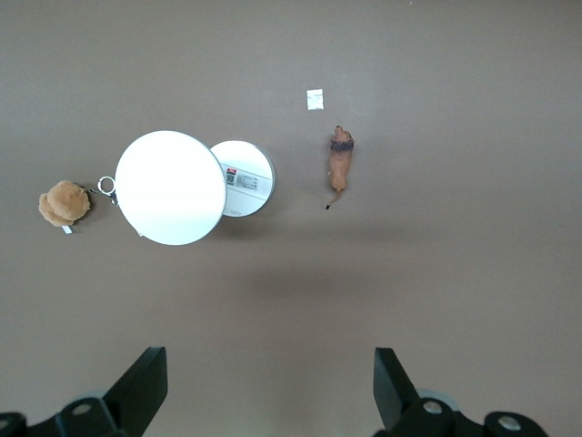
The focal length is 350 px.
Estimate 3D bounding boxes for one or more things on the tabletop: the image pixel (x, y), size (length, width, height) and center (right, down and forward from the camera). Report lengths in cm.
- brown toy animal: [342, 147], [11.7, 3.2, 6.9], [7.2, -7.5, 52.8] cm
- brown toy animal: [66, 202], [7.2, 6.3, 3.9], [-36.8, -2.4, 58.0] cm

